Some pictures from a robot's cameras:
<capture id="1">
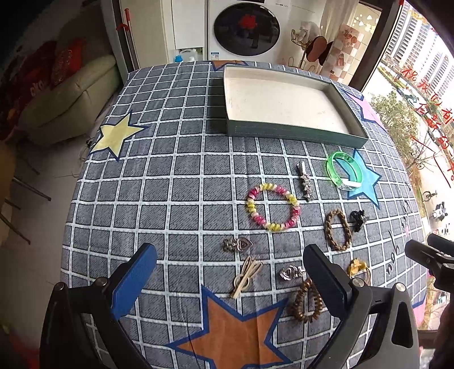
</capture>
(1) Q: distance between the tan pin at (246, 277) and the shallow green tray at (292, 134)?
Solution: 22.8 cm
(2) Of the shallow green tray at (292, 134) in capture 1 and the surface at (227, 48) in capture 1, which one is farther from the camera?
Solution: The surface at (227, 48) in capture 1
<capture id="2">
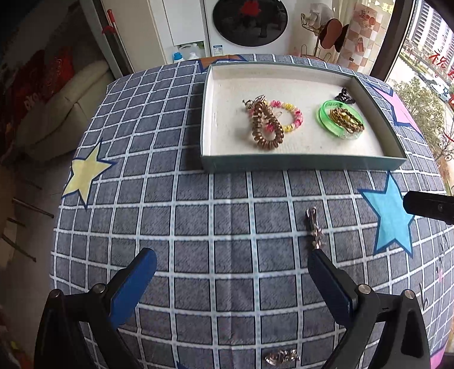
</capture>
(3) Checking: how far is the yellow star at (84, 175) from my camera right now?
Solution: 23.6 cm
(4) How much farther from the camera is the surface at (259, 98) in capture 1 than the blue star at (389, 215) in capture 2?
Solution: 15.1 cm
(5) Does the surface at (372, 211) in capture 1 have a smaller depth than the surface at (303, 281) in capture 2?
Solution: No
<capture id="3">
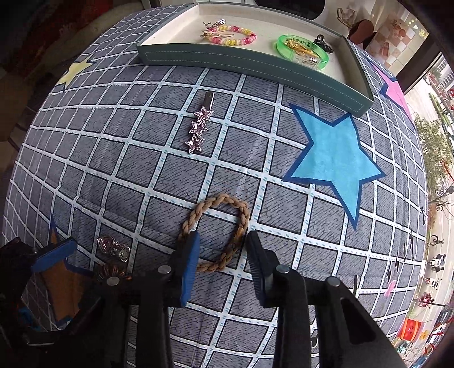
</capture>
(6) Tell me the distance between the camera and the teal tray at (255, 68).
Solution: 16.6 cm
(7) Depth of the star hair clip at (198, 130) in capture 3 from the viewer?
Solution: 14.9 cm
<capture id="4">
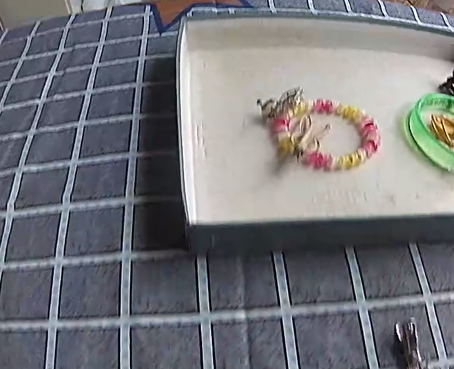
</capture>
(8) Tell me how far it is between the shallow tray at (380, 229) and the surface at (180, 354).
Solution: 12.6 cm
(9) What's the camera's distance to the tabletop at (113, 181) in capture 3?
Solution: 14.0 cm
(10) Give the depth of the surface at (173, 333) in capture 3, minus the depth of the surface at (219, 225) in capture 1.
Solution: -10.1 cm
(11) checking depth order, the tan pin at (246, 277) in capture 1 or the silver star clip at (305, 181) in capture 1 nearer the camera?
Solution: The tan pin
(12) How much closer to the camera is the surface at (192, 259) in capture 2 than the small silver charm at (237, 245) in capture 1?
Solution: 2.9 cm
